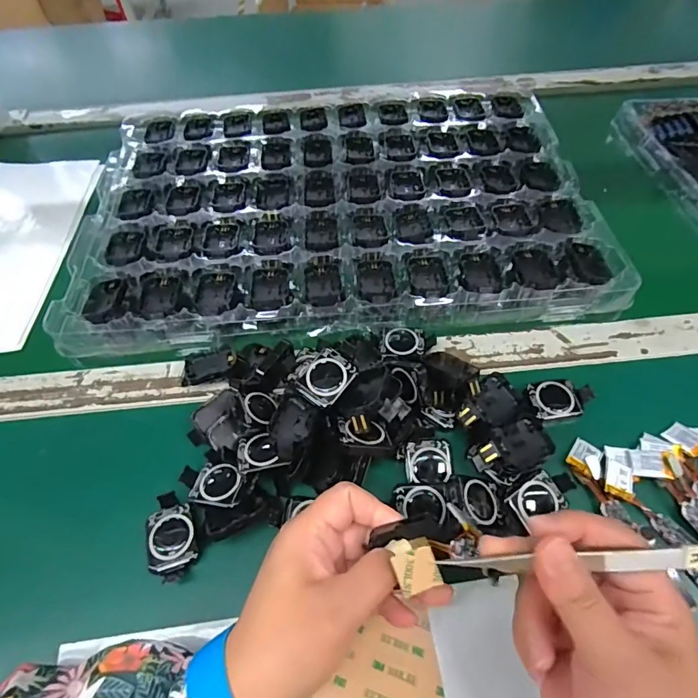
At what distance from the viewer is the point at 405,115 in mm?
527

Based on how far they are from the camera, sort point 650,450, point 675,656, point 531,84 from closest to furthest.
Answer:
1. point 675,656
2. point 650,450
3. point 531,84

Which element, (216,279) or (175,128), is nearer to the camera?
(216,279)

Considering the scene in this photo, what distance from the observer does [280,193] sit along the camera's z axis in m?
0.459

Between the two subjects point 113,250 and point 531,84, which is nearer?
point 113,250

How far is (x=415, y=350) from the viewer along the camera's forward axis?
1.210ft

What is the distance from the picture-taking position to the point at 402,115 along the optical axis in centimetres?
52.9

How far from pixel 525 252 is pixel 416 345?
135mm

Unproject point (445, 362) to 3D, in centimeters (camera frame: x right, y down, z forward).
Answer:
(7.8, 1.1, 35.3)

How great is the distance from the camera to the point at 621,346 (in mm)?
378

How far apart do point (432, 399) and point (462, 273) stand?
0.126 m

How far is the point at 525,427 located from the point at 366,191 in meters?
0.285

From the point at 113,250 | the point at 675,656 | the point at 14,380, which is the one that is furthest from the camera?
the point at 113,250

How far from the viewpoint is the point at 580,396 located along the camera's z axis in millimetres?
342

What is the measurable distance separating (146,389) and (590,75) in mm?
738

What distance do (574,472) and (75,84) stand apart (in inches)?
64.74

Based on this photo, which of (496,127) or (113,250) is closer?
(113,250)

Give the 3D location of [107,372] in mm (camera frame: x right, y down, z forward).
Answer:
(-206, 20, 375)

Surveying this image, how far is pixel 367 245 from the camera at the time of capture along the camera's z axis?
1.353ft

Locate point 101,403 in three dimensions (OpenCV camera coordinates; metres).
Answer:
(-0.202, 0.045, 0.359)

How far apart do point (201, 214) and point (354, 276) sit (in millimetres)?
176

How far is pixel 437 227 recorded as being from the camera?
42.1cm

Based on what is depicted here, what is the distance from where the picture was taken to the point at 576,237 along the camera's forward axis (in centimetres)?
40.4
